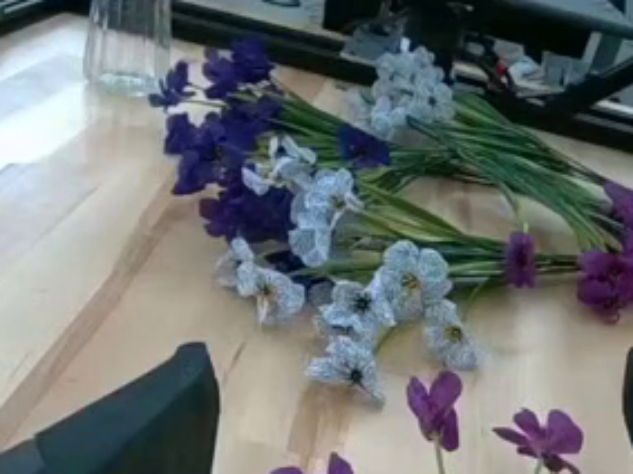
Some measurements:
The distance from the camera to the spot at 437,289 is 36.2 centimeters.
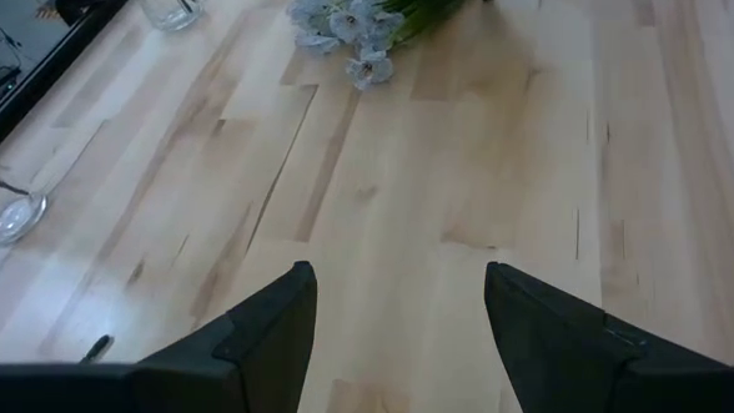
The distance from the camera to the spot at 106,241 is 32.2 centimeters.
